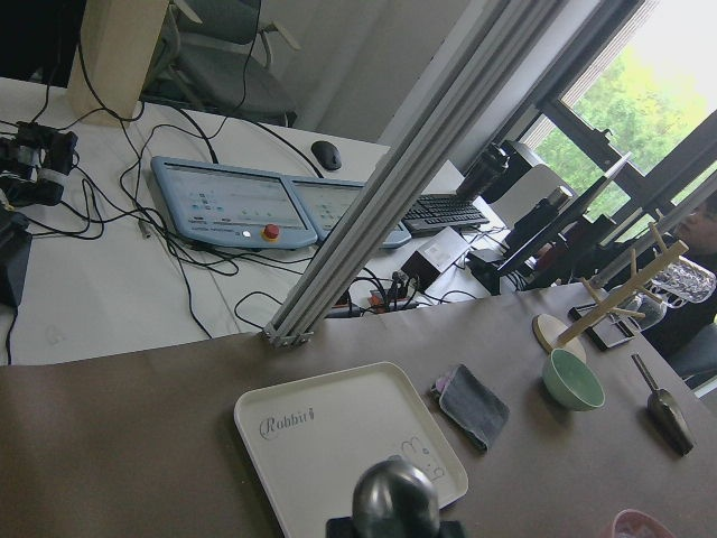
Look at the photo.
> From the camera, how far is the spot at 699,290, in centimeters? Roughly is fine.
105 cm
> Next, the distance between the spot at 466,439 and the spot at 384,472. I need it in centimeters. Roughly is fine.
69 cm
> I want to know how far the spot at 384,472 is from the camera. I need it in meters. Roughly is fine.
0.18 m
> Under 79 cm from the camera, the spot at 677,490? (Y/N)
N
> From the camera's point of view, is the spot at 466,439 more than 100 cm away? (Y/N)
N
